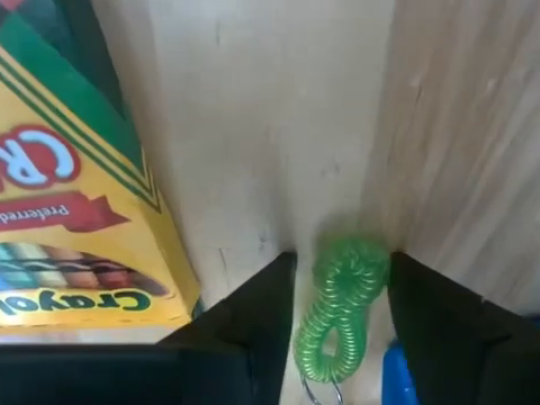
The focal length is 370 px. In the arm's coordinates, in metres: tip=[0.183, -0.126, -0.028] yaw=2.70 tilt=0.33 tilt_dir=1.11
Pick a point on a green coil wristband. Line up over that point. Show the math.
Green coil wristband: pixel (338, 303)
Going straight down, the gripper lands at: (344, 269)
Gap right in the image ≈ -0.003 m
Gap up in the image ≈ 0.000 m
Image right, in the arm's axes = (cos(yaw), sin(yaw)) = (cos(2.70), sin(2.70)) = (-0.904, 0.427)
Image up, in the arm's axes = (-sin(yaw), cos(yaw)) = (-0.427, -0.904)
Move = gap right × image right + gap up × image up = -0.003 × (-0.904, 0.427) + 0.000 × (-0.427, -0.904) = (0.003, -0.001) m
Target = tip + move = (0.183, -0.126) + (0.003, -0.001) = (0.186, -0.127) m
Length of the move = √(0.003² + (-0.001)²) = 0.003 m
Already lined up (within 0.02 m)? 0.003 < 0.02, so yes
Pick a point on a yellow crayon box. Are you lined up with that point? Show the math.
Yellow crayon box: pixel (32, 214)
Going straight down, the gripper lands at: (344, 269)
Gap right in the image ≈ -0.073 m
Gap up in the image ≈ 0.032 m
Image right, in the arm's axes = (cos(yaw), sin(yaw)) = (cos(2.70), sin(2.70)) = (-0.904, 0.427)
Image up, in the arm's axes = (-sin(yaw), cos(yaw)) = (-0.427, -0.904)
Move = gap right × image right + gap up × image up = -0.073 × (-0.904, 0.427) + 0.032 × (-0.427, -0.904) = (0.052, -0.060) m
Target = tip + move = (0.183, -0.126) + (0.052, -0.060) = (0.235, -0.186) m
Length of the move = √(0.052² + (-0.060)²) = 0.079 m
Lined up (within 0.02 m)? 0.079 ≥ 0.02, so no
